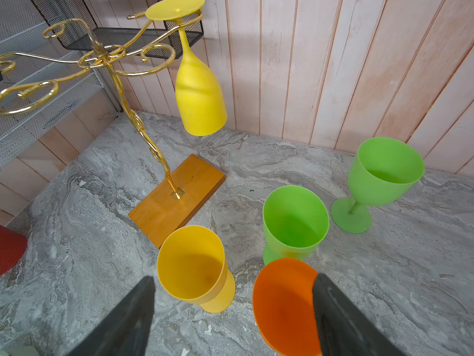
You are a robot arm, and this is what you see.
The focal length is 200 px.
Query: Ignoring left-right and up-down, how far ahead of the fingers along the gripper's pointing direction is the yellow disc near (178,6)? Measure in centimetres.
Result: Approx. 25.0cm.
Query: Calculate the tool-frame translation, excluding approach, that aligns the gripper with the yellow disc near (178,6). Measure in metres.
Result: You'd move 0.070m to the left and 0.145m up.
